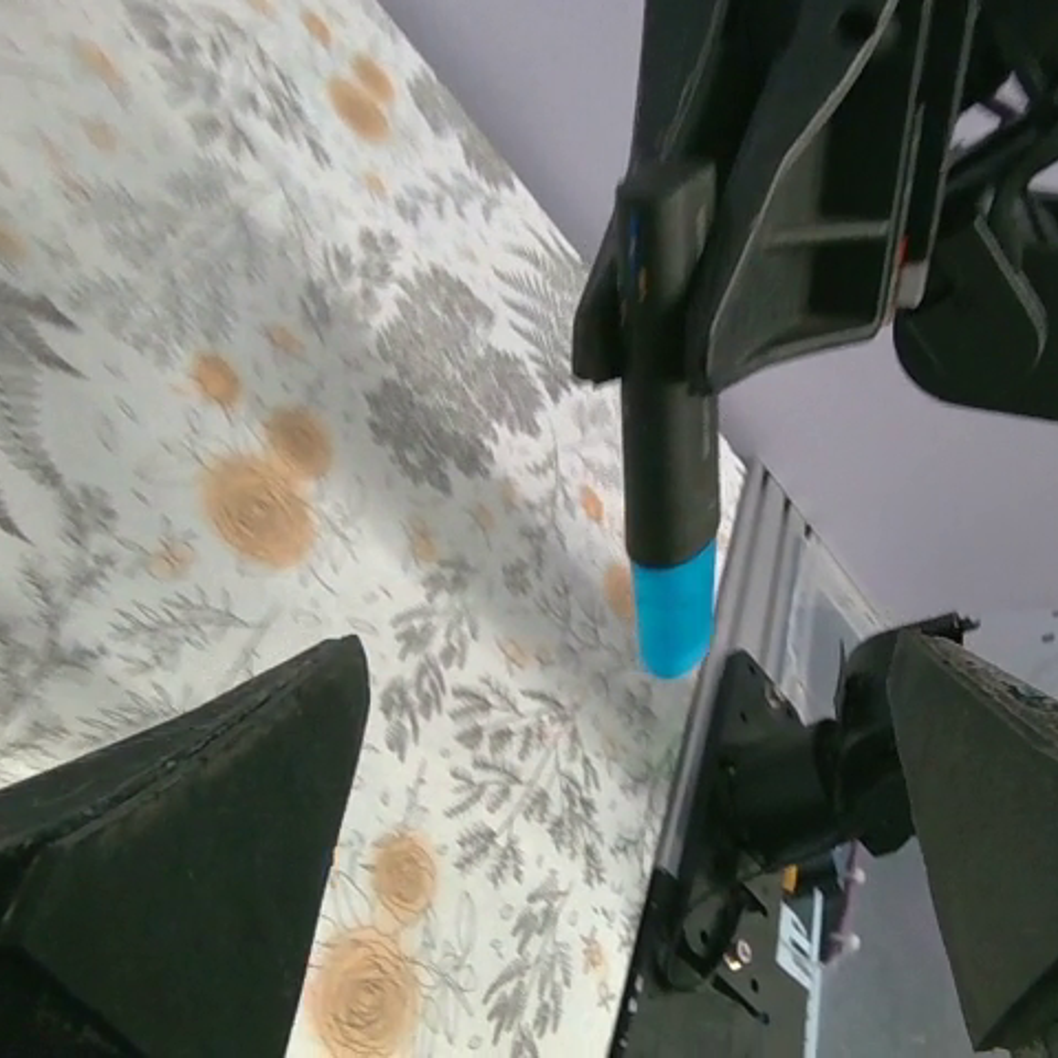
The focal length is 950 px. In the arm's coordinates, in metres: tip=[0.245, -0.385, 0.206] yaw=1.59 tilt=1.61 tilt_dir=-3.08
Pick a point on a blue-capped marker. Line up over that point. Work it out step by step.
Blue-capped marker: at (668, 192)
Where the gripper would land: (69, 950)
Gap right in the picture ≈ -0.033 m, after correcting for the viewing angle (in raw pixels, the point is right of the landing spot)
Gap up in the picture ≈ 0.056 m
Picture right, in the arm's axes = (cos(yaw), sin(yaw)) = (cos(1.59), sin(1.59)) = (-0.019, 1.000)
Picture up, in the arm's axes = (-sin(yaw), cos(yaw)) = (-1.000, -0.019)
Move = gap right * picture right + gap up * picture up = -0.033 * (-0.019, 1.000) + 0.056 * (-1.000, -0.019) = (-0.055, -0.034) m
Goal = tip + move = (0.245, -0.385) + (-0.055, -0.034) = (0.190, -0.419) m
Length of the move = sqrt((-0.055)^2 + (-0.034)^2) = 0.065 m
Already lined up (within 0.02 m)? 0.065 >= 0.02, so no
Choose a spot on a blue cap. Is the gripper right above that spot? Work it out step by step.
Blue cap: at (675, 589)
Where the gripper would land: (69, 950)
Gap right in the picture ≈ 0.024 m
Gap up in the picture ≈ 0.035 m
Picture right, in the arm's axes = (cos(yaw), sin(yaw)) = (cos(1.59), sin(1.59)) = (-0.019, 1.000)
Picture up, in the arm's axes = (-sin(yaw), cos(yaw)) = (-1.000, -0.019)
Move = gap right * picture right + gap up * picture up = 0.024 * (-0.019, 1.000) + 0.035 * (-1.000, -0.019) = (-0.035, 0.023) m
Goal = tip + move = (0.245, -0.385) + (-0.035, 0.023) = (0.210, -0.362) m
Length of the move = sqrt((-0.035)^2 + 0.023^2) = 0.042 m
Lined up (within 0.02 m)? 0.042 >= 0.02, so no
